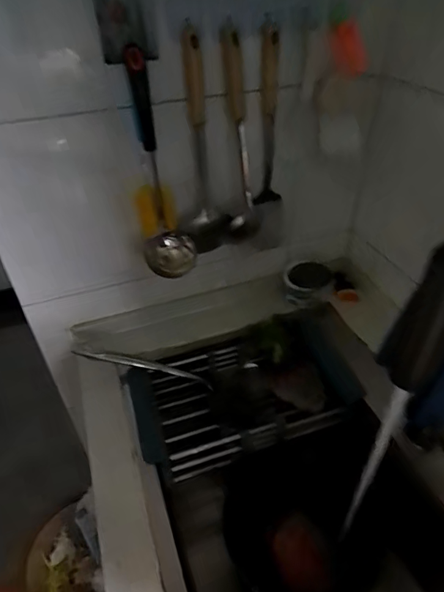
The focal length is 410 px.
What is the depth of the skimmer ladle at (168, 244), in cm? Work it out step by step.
Edges: (125, 47), (187, 274)
Real span: about 35.8 cm
Span in the image = sqrt((187 - 125)^2 + (274 - 47)^2) = 235 px
Distance = focal length * real span / span in the image = 410 * 35.8 / 235 = 62.5 cm
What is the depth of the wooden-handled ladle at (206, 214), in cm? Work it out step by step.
Edges: (195, 29), (198, 253)
Real span: about 35.4 cm
Span in the image = sqrt((198 - 195)^2 + (253 - 29)^2) = 224 px
Distance = focal length * real span / span in the image = 410 * 35.4 / 224 = 64.8 cm
